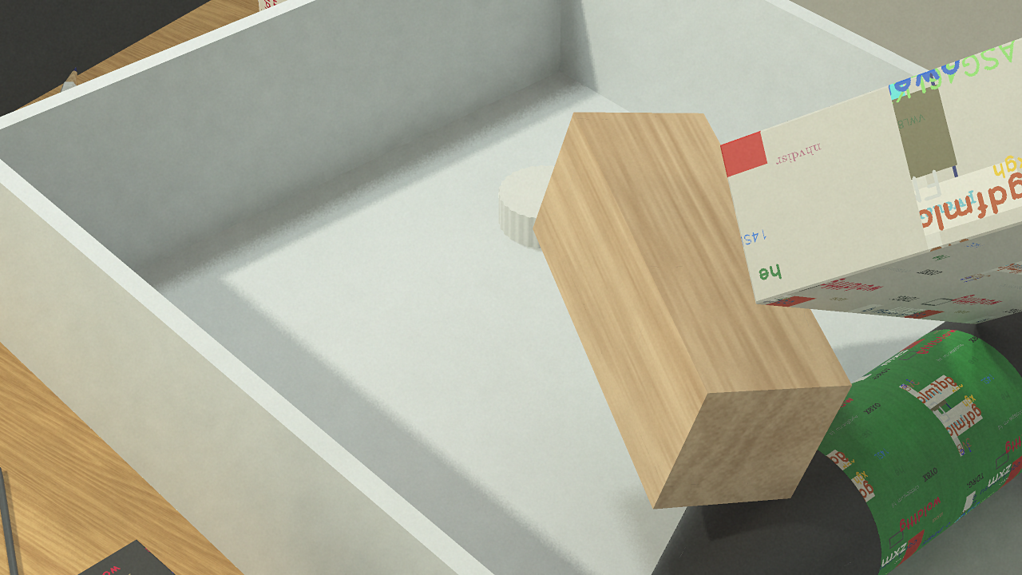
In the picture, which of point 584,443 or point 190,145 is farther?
point 190,145

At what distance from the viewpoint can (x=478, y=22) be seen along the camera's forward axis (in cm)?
110.0

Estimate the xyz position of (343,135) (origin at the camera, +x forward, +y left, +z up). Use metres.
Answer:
(1.068, 0.094, 0.086)

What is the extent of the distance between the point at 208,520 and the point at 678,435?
23.9 cm

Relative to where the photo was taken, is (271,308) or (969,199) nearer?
(969,199)

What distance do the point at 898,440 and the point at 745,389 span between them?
0.123 m

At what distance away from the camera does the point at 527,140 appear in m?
1.110

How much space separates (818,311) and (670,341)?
0.275m

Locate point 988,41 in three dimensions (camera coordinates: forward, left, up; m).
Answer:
(3.030, -0.766, 0.395)

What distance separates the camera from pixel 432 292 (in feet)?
3.271

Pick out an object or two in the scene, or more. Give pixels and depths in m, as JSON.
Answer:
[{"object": "block", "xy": [682, 314], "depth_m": 0.731}]

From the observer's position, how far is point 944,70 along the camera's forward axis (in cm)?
64.2

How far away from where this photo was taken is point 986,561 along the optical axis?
0.846 m

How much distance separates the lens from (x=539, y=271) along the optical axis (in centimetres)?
101.1

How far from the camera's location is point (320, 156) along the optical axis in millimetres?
1064

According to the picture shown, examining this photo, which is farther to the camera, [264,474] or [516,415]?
[516,415]

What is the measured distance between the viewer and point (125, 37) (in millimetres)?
1312

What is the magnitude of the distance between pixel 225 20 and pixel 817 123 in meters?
0.639
